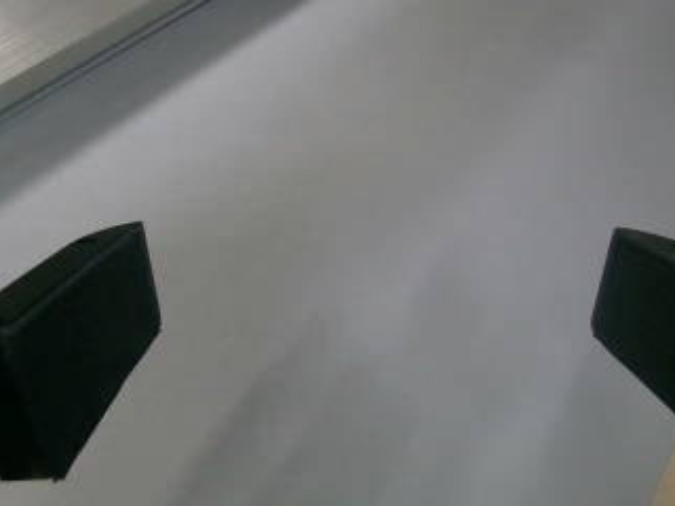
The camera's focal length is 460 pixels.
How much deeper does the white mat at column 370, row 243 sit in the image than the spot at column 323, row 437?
3.5 centimeters

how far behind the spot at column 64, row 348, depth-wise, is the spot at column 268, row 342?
7.6 centimeters

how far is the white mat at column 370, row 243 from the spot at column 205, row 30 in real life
15.0 centimeters

